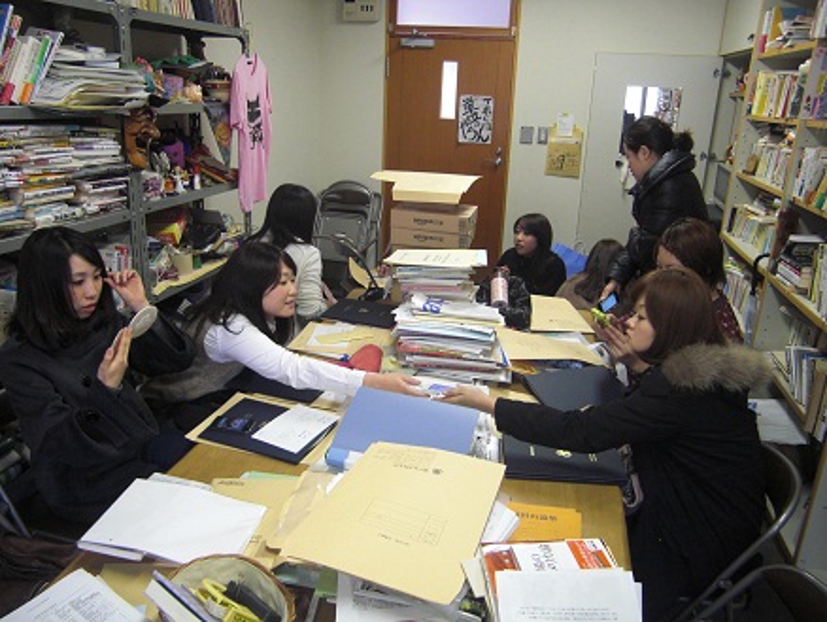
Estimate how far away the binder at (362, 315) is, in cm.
263.4
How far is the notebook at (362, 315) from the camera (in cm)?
263.4
